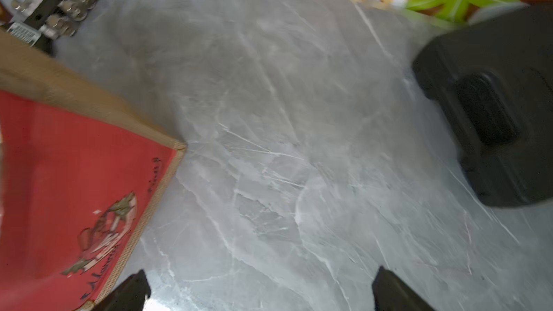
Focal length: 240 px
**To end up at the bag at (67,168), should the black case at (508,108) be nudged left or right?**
left

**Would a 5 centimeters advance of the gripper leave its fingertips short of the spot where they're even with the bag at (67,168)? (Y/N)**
Y

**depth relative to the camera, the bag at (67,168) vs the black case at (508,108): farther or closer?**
closer

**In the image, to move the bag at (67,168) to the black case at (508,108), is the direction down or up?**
up

